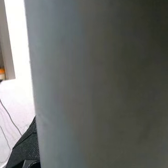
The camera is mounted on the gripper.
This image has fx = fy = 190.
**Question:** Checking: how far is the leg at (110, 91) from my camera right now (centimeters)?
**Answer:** 5.0 cm

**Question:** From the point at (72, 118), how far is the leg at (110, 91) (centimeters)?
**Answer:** 1.4 cm

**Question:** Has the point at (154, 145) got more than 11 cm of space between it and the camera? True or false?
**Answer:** false

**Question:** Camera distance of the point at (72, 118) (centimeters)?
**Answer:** 5.4 cm

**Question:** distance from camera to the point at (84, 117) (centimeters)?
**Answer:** 5.3 cm

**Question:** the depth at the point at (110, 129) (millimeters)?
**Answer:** 53 mm

